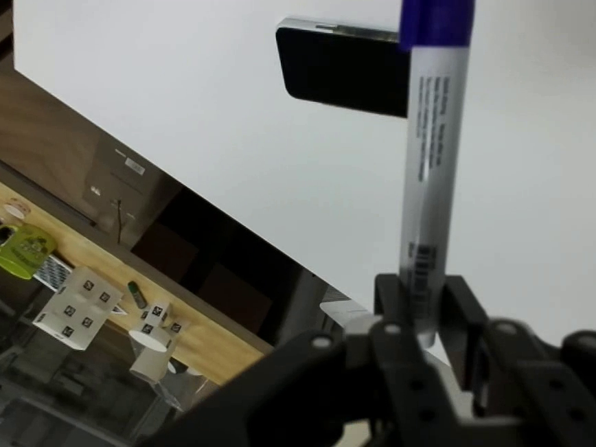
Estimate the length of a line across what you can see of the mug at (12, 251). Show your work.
Real size ≈ 11.2 cm
Edges: (1, 266), (34, 226)
Size in the image = √((34 − 1)² + (266 − 226)²) = 52 px
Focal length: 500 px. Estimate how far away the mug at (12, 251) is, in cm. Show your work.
Distance = focal length × real size ÷ size in the image = 500 × 11.2 ÷ 52 = 107.7 cm
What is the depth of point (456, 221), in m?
0.532
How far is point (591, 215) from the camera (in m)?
0.456
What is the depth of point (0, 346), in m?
4.171
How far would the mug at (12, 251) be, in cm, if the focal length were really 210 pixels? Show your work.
Distance = focal length × real size ÷ size in the image = 210 × 11.2 ÷ 52 = 45.2 cm
